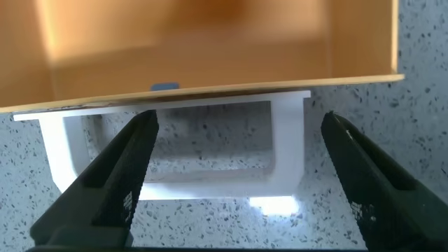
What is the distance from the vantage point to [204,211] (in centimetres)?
17.1

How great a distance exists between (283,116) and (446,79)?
11.2 centimetres

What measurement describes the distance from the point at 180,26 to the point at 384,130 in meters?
0.15

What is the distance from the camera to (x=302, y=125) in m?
0.11

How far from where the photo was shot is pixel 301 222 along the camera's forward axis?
6.44 inches

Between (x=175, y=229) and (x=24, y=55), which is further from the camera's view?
(x=175, y=229)

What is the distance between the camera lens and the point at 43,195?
0.19m

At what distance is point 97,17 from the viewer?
0.15 m

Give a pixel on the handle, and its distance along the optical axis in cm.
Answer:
[289, 161], 11.6 cm

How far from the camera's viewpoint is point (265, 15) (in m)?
0.14

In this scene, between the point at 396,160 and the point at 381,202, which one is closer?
the point at 381,202

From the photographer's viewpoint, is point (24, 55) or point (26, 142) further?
point (26, 142)

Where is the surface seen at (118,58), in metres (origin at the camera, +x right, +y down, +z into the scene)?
(-0.069, -0.047, 0.150)

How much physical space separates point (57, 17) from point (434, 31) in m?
0.24

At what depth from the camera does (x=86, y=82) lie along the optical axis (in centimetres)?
15.3

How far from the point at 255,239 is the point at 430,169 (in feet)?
0.42

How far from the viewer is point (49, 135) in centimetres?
12.9

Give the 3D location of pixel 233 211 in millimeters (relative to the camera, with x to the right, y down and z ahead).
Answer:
(8, 62, 168)
